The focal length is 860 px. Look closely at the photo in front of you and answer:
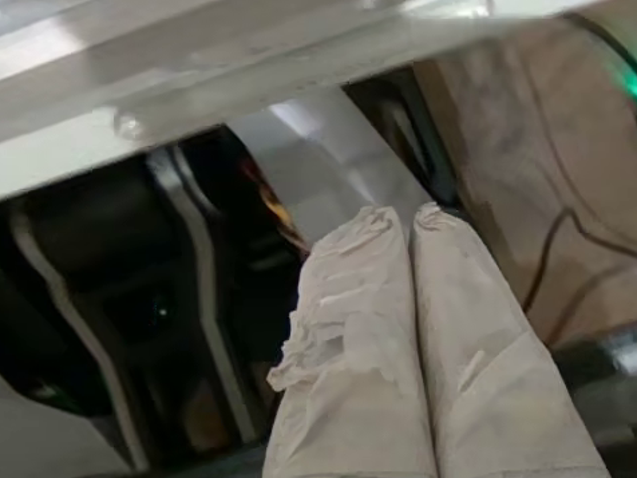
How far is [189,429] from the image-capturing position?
2.598 ft

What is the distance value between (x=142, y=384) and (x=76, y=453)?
130 mm

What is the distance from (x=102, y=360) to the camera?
0.76 m

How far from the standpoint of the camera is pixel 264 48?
266 millimetres

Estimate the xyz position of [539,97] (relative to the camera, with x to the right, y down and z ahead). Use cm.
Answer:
(22.6, -14.4, 88.3)

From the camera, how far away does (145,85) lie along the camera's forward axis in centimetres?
27.6

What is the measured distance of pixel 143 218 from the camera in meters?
0.75

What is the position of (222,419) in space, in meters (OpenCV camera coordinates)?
(-0.081, 0.154, 0.726)

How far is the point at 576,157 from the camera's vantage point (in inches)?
35.86

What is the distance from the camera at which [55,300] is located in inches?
30.67

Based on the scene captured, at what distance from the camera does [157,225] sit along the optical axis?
29.63 inches

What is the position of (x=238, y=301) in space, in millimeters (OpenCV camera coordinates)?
(-70, 57, 764)

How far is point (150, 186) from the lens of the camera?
29.29 inches
